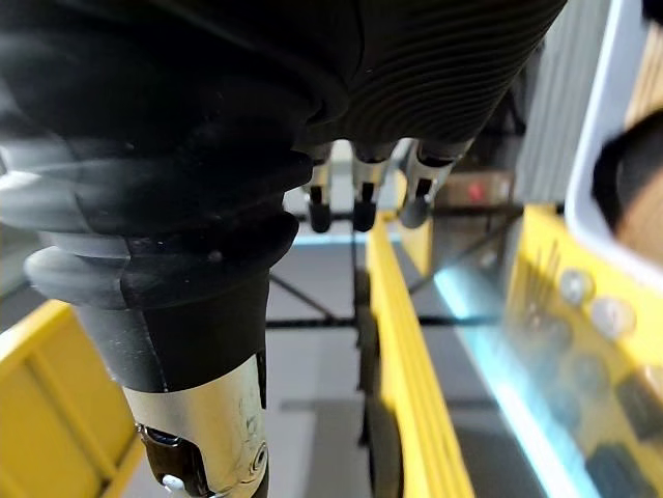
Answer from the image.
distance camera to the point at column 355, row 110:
7.9 cm
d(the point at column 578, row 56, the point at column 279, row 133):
130.9 cm
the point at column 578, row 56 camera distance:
93.0 cm
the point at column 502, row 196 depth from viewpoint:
137.2 cm
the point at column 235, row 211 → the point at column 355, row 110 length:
4.2 cm
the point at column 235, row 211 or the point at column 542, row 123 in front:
the point at column 235, row 211
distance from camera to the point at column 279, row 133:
6.2 cm
